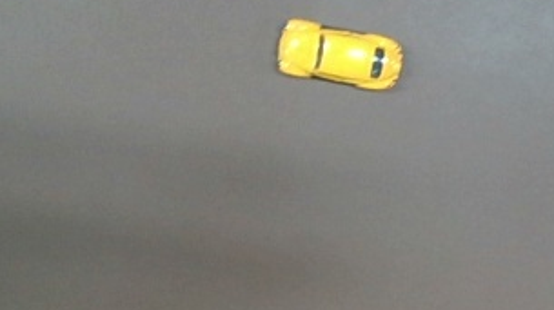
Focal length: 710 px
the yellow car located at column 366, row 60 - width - 4.2 cm.
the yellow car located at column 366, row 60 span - 10.3 cm.
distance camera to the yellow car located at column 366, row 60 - 58.2 cm.
